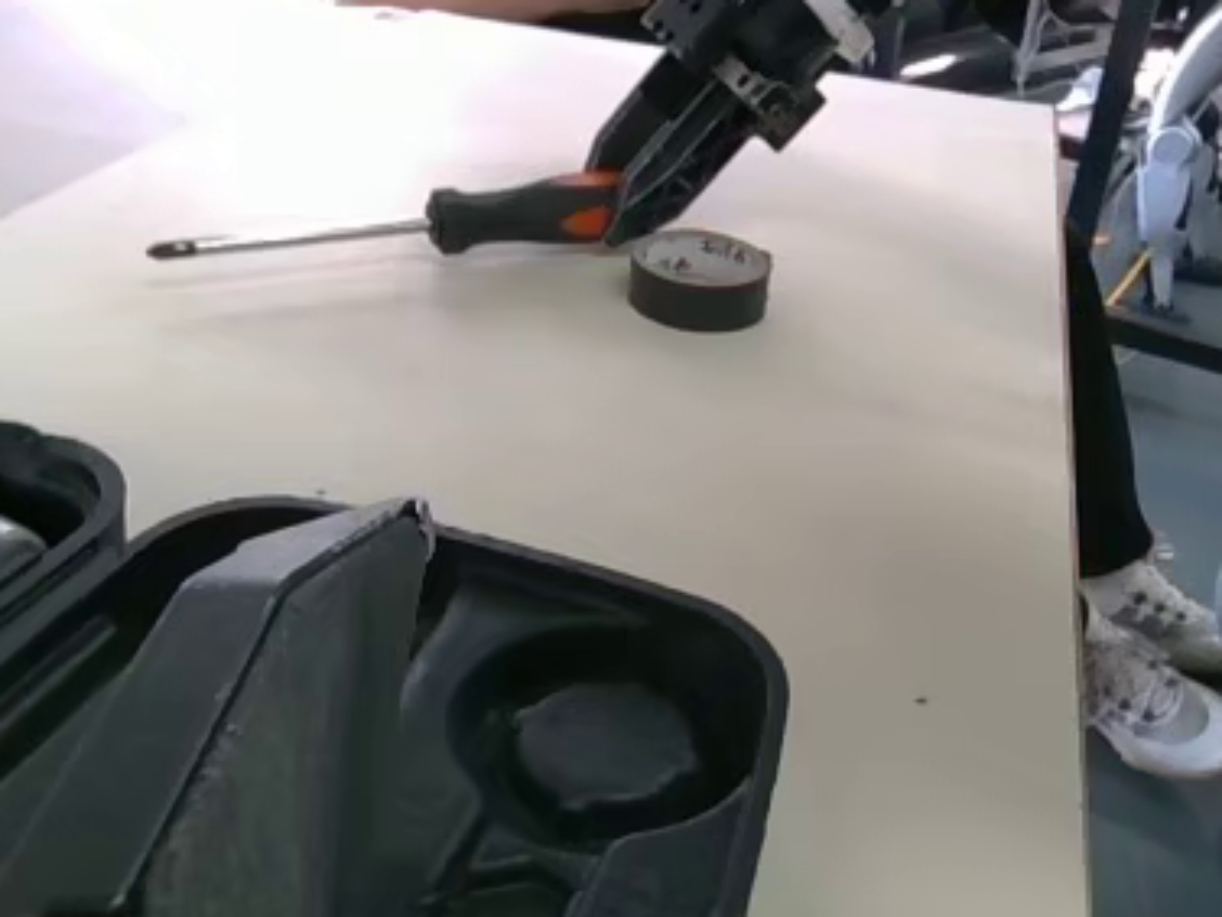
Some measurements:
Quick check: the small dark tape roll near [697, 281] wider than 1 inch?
yes
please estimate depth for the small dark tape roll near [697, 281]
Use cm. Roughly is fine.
44 centimetres
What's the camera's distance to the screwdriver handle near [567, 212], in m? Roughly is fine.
0.48 metres
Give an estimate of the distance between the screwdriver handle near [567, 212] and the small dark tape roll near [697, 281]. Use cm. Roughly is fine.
7 centimetres
